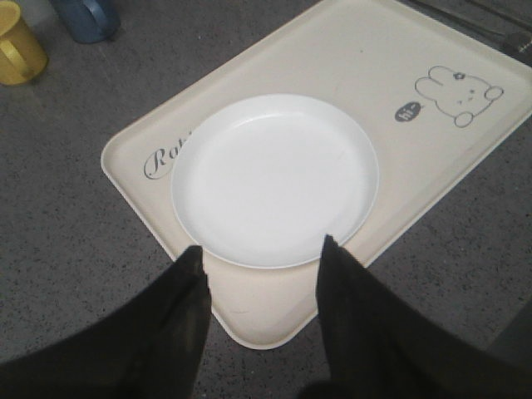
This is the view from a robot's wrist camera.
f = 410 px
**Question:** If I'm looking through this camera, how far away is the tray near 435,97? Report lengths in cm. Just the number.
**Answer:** 40.9

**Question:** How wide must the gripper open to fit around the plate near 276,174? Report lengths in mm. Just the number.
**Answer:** 182

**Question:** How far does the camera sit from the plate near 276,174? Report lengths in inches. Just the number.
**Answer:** 14.9

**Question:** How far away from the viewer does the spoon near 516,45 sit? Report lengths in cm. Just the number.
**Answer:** 43.6

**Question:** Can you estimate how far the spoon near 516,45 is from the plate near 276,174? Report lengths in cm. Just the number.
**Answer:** 29.6

